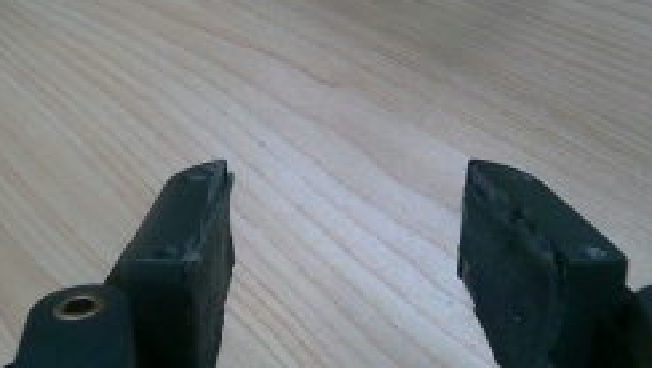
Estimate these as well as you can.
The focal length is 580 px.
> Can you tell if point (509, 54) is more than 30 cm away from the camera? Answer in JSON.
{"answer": false}
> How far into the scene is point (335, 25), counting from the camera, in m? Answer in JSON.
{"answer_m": 0.225}
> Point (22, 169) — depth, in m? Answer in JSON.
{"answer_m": 0.229}
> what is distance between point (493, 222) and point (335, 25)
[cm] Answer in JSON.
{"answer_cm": 15.2}
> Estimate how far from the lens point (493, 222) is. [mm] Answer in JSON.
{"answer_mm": 90}
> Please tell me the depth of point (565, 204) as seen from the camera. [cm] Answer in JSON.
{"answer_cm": 8.6}
